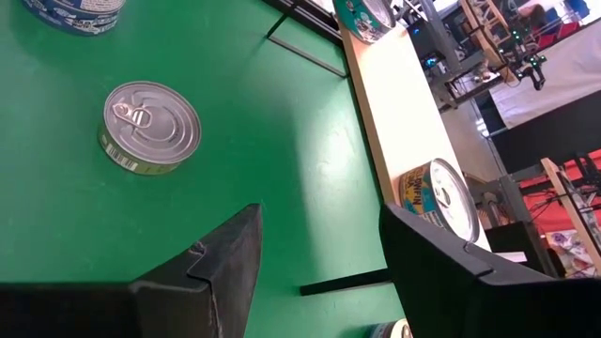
Operator: Could you check if the surface at (581,119) is closer to the camera than 6 feet? Reply YES or NO.
Robot: NO
Operator: Guess how far the surface at (521,40) is from the lens. In feet, please. Say it as you would aloud.
Robot: Ten feet
Operator: camera to the surface at (557,23) distance pls
In feet, please. Say it as you would aloud.
Robot: Twelve feet
